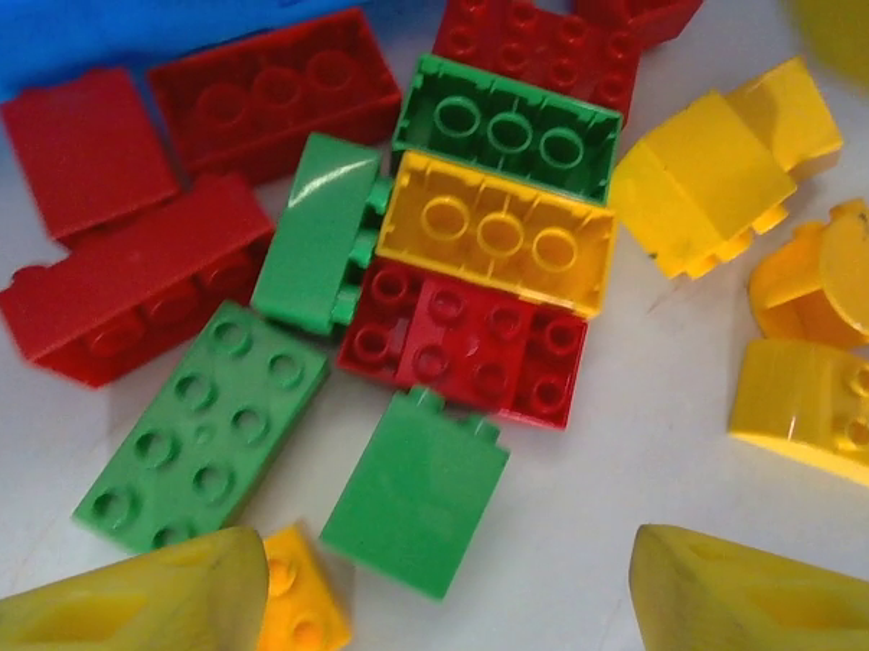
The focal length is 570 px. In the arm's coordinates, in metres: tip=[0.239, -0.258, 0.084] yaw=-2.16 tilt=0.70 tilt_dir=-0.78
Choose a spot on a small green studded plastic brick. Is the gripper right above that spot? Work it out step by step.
Small green studded plastic brick: pixel (477, 118)
Where the gripper would land: (422, 535)
Error right in the picture ~ 0.017 m
Error up in the picture ~ 0.113 m
Picture right, in the arm's axes = (cos(yaw), sin(yaw)) = (cos(-2.16), sin(-2.16)) = (-0.556, -0.831)
Picture up, in the arm's axes = (-sin(yaw), cos(yaw)) = (0.831, -0.556)
Move = error right * picture right + error up * picture up = 0.017 * (-0.556, -0.831) + 0.113 * (0.831, -0.556) = (0.084, -0.077) m
Target = tip + move = (0.239, -0.258) + (0.084, -0.077) = (0.323, -0.335) m
Length of the move = sqrt(0.084**2 + (-0.077)**2) = 0.114 m
Lined up (within 0.02 m)? 0.114 >= 0.02, so no
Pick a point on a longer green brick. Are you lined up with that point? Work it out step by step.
Longer green brick: pixel (309, 287)
Where the gripper would land: (422, 535)
Error right in the picture ~ -0.028 m
Error up in the picture ~ 0.058 m
Picture right, in the arm's axes = (cos(yaw), sin(yaw)) = (cos(-2.16), sin(-2.16)) = (-0.556, -0.831)
Picture up, in the arm's axes = (-sin(yaw), cos(yaw)) = (0.831, -0.556)
Move = error right * picture right + error up * picture up = -0.028 * (-0.556, -0.831) + 0.058 * (0.831, -0.556) = (0.064, -0.009) m
Target = tip + move = (0.239, -0.258) + (0.064, -0.009) = (0.303, -0.267) m
Length of the move = sqrt(0.064**2 + (-0.009)**2) = 0.065 m
Lined up (within 0.02 m)? 0.065 >= 0.02, so no
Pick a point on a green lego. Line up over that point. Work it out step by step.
Green lego: pixel (212, 431)
Where the gripper would land: (422, 535)
Error right in the picture ~ -0.051 m
Error up in the picture ~ 0.024 m
Picture right, in the arm's axes = (cos(yaw), sin(yaw)) = (cos(-2.16), sin(-2.16)) = (-0.556, -0.831)
Picture up, in the arm's axes = (-sin(yaw), cos(yaw)) = (0.831, -0.556)
Move = error right * picture right + error up * picture up = -0.051 * (-0.556, -0.831) + 0.024 * (0.831, -0.556) = (0.048, 0.029) m
Target = tip + move = (0.239, -0.258) + (0.048, 0.029) = (0.287, -0.229) m
Length of the move = sqrt(0.048**2 + 0.029**2) = 0.056 m
Lined up before moving (within 0.02 m)? 0.056 >= 0.02, so no
